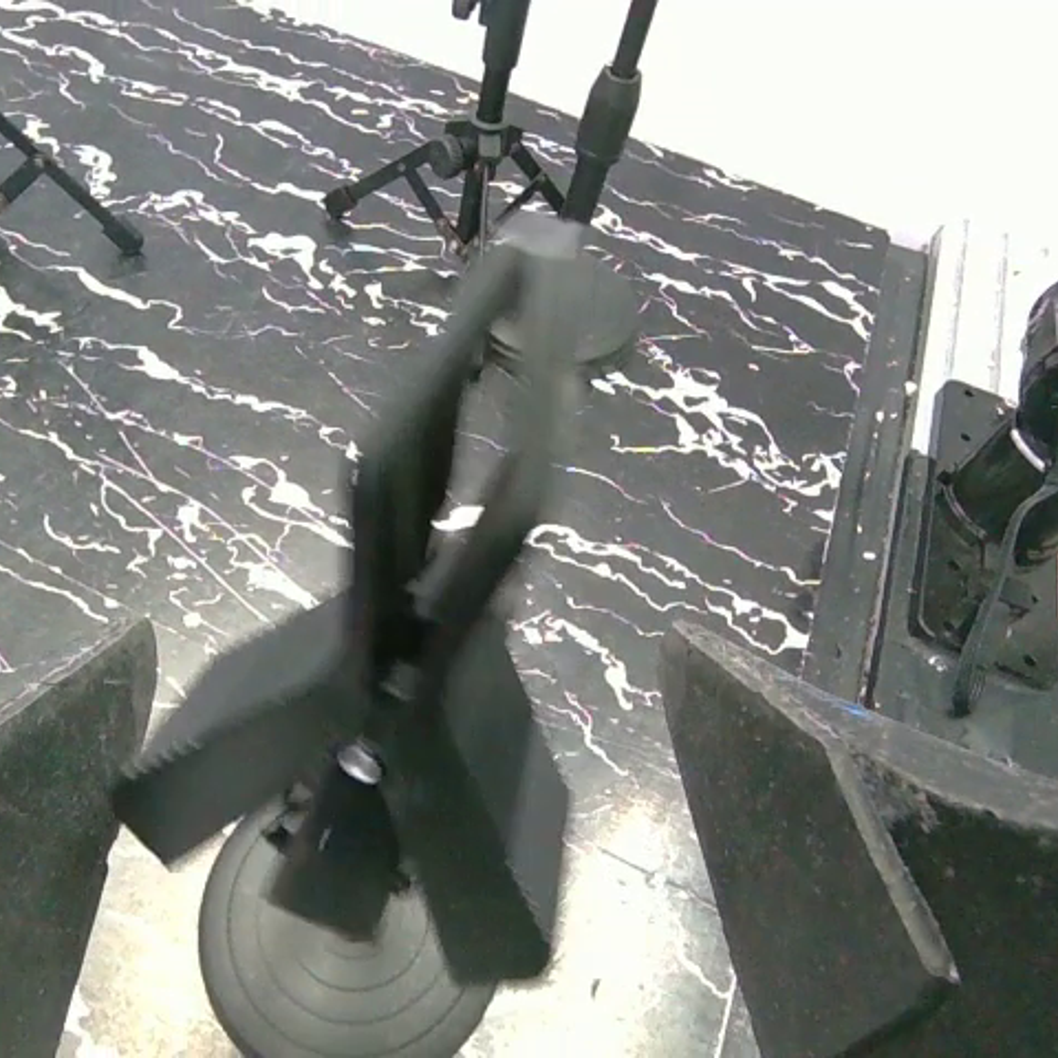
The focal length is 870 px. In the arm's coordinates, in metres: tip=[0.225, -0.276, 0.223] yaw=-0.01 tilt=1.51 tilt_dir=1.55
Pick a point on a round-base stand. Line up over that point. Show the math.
Round-base stand: at (294, 990)
Spot straight below the gripper: (339, 921)
Gap right in the picture ≈ -0.014 m
Gap up in the picture ≈ -0.025 m
Picture right, in the arm's axes = (cos(yaw), sin(yaw)) = (cos(-0.01), sin(-0.01)) = (1.000, -0.010)
Picture up, in the arm's axes = (-sin(yaw), cos(yaw)) = (0.010, 1.000)
Move = gap right · picture right + gap up · picture up = -0.014 · (1.000, -0.010) + (-0.025) · (0.010, 1.000) = (-0.014, -0.025) m
Goal = tip + move = (0.225, -0.276) + (-0.014, -0.025) = (0.211, -0.301) m
Distance to move = √((-0.014)² + (-0.025)²) = 0.029 m
Lined up before moving (within 0.02 m)? 0.029 ≥ 0.02, so no
